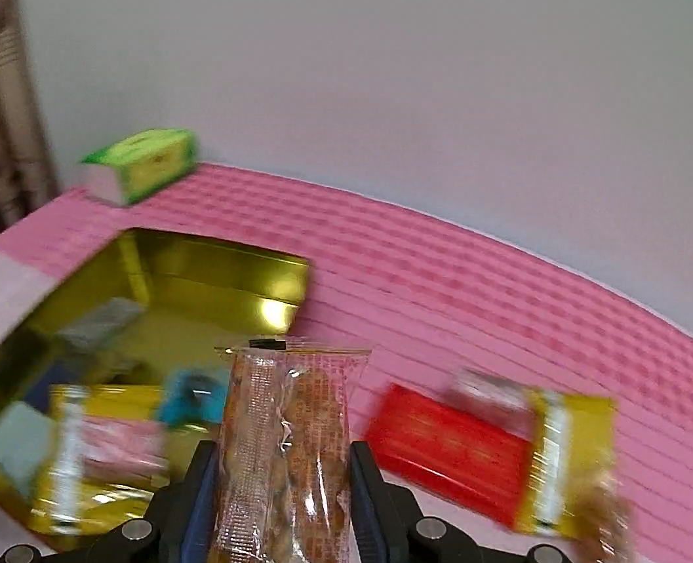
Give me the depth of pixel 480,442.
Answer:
21.7 centimeters from the camera.
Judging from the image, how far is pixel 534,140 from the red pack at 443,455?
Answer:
About 32.1 centimeters apart.
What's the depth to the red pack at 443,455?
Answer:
Depth: 20.8 centimeters.
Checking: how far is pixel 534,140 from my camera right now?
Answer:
Around 36.6 centimeters.
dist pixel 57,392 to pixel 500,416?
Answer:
Roughly 27.4 centimeters.
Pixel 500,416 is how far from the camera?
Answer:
22.6 centimeters.
